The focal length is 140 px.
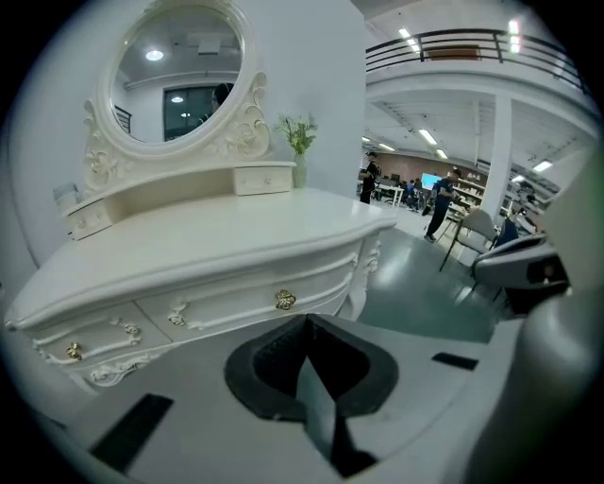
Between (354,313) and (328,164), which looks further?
(328,164)

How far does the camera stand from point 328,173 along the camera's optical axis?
2.141ft

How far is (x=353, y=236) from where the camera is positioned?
20.3 cm

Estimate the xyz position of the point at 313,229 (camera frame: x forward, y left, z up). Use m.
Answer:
(0.195, -0.014, 0.020)

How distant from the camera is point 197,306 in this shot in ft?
0.48

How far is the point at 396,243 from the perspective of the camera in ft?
6.32

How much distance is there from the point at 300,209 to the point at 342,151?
57.8 centimetres

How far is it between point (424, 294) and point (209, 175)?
1.70m

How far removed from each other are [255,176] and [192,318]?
0.35 meters

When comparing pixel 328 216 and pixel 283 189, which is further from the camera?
pixel 283 189

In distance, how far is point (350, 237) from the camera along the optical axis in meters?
0.20

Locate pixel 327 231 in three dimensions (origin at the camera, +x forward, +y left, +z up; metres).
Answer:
(0.191, -0.033, 0.017)

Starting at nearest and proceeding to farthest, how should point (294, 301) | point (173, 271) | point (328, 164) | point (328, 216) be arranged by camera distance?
point (173, 271)
point (294, 301)
point (328, 216)
point (328, 164)

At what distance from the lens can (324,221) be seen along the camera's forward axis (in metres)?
0.22

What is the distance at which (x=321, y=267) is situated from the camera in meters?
0.21

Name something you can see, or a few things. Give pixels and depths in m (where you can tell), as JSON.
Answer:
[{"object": "oval mirror", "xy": [177, 77]}, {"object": "gold knob", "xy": [285, 302], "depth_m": 0.200}, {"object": "small plant vase", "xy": [298, 152], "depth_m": 0.455}]

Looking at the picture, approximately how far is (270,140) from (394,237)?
7.594 feet

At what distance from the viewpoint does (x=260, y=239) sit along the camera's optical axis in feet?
0.54
